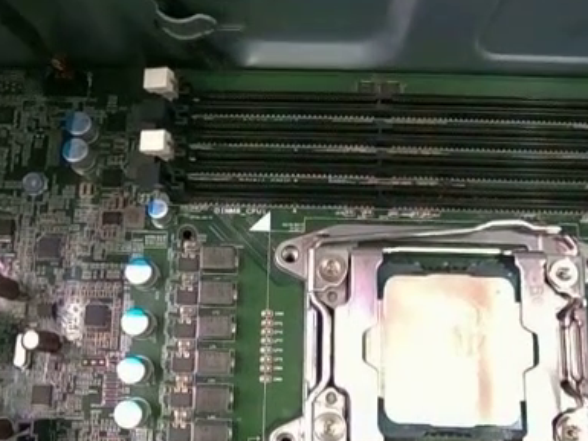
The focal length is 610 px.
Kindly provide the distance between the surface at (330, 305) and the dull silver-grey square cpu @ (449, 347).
1.4 inches
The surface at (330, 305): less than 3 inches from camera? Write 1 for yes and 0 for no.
0
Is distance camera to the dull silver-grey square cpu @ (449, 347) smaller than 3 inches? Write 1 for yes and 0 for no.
0
